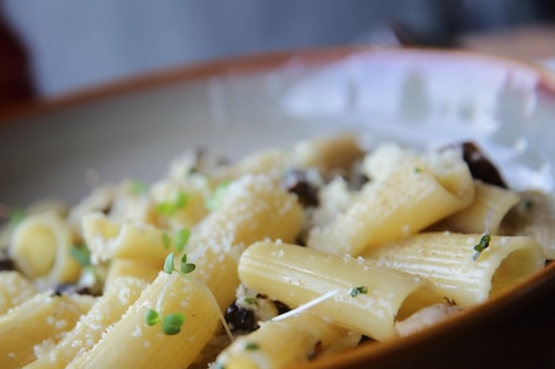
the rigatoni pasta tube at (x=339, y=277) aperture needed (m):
0.014
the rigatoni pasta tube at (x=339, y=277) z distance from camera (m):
0.247
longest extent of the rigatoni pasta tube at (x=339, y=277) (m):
0.045
